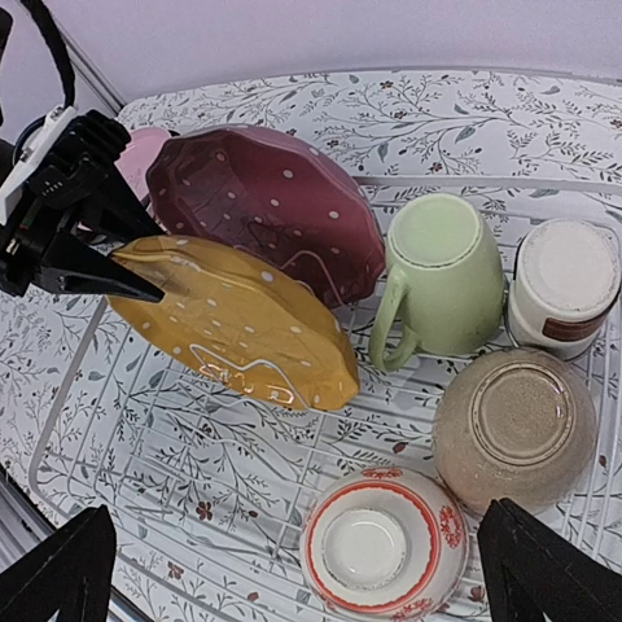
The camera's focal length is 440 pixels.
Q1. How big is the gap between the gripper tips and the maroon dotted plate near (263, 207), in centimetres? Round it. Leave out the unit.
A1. 26

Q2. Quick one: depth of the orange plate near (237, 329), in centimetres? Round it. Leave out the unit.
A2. 26

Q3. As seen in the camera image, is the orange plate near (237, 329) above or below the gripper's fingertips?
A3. Above

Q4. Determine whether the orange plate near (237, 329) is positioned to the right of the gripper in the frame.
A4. No

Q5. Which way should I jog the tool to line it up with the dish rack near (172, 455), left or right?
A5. left

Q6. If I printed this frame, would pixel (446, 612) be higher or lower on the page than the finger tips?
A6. Lower

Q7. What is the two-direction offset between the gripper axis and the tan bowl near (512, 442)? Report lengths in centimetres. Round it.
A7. right 12, down 7

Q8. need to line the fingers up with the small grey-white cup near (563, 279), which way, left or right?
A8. right

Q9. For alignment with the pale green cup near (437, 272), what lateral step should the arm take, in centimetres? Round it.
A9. right 8

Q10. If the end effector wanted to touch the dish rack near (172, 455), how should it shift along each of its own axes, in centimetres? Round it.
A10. left 11, down 20, forward 23

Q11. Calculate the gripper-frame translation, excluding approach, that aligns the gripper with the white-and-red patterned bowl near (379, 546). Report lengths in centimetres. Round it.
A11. right 5, down 12

